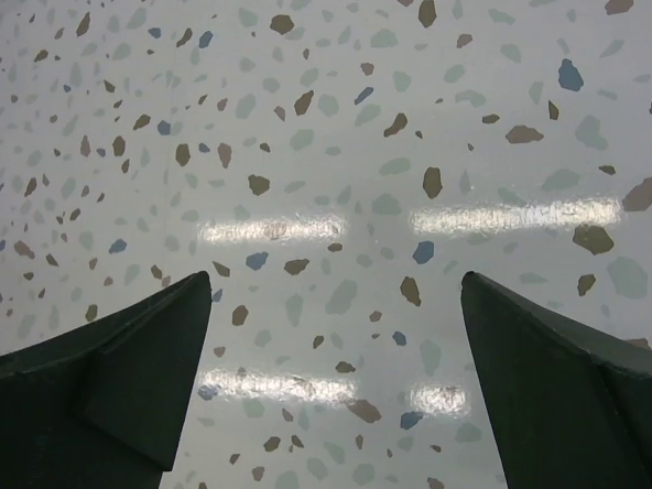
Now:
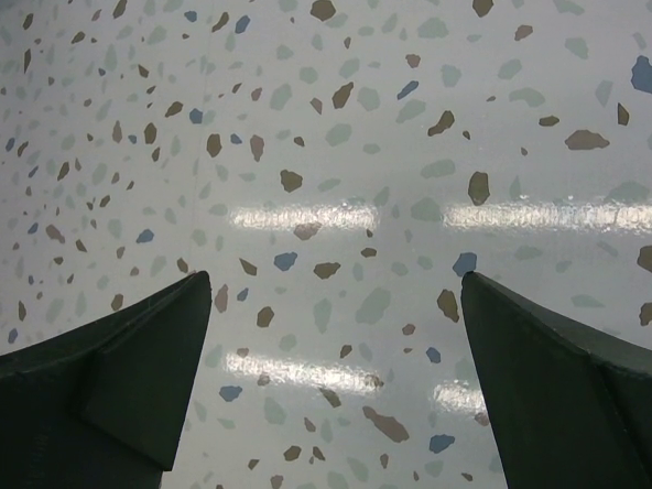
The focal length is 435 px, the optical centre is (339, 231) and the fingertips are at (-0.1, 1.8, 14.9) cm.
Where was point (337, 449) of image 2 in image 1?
[314, 436]
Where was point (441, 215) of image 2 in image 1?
[399, 208]
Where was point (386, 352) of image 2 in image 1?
[355, 340]
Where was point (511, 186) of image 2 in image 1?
[461, 179]
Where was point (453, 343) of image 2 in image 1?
[416, 325]
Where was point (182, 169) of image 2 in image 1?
[152, 179]
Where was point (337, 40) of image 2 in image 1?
[296, 51]
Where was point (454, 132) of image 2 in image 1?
[407, 132]
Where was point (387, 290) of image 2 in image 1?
[353, 281]
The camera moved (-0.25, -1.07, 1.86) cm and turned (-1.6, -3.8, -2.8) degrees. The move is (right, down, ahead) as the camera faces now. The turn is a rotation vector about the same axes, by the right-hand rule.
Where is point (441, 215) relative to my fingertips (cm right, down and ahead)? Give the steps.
In image 1: (399, 208)
Lens distortion: small
Without the rotation = (399, 208) rotated by (1.6, 3.8, 2.8) degrees = (430, 199)
Disparity in y = 199 - 215 = -16 px
Pixels from centre = 199 - 231 = -32 px
Depth = (focal length * move down - pixels from centre * move ahead) / disparity = (435 * (-1.07) - (-32) * 1.86) / (-16) = (-465.45 - (-59.52)) / (-16) = -405.93 / (-16) = 25.4 cm
Right of the camera = (x - centre x) * depth / focal length = (441 - 339) * 25.4 / 435 = 6.0 cm
Down from the camera = (y - centre y) * depth / focal length = (215 - 231) * 25.4 / 435 = -0.9 cm
From the fingertips = (right, down, depth) - fingertips = (6.0, -0.9, 25.4) - (-0.1, 1.8, 14.9) = (6.1, -2.7, 10.5) cm
Between the fingers? no
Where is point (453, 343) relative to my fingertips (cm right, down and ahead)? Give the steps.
In image 1: (416, 325)
Lens distortion: small
Without the rotation = (416, 325) rotated by (1.6, 3.8, 2.8) degrees = (441, 318)
Disparity in y = 318 - 343 = -25 px
Pixels from centre = 318 - 231 = 87 px
Depth = (focal length * move down - pixels from centre * move ahead) / disparity = (435 * (-1.07) - 87 * 1.86) / (-25) = (-465.45 - 161.82) / (-25) = -627.27 / (-25) = 25.1 cm
Right of the camera = (x - centre x) * depth / focal length = (453 - 339) * 25.1 / 435 = 6.6 cm
Down from the camera = (y - centre y) * depth / focal length = (343 - 231) * 25.1 / 435 = 6.5 cm
From the fingertips = (right, down, depth) - fingertips = (6.6, 6.5, 25.1) - (-0.1, 1.8, 14.9) = (6.7, 4.7, 10.2) cm
Between the fingers? no
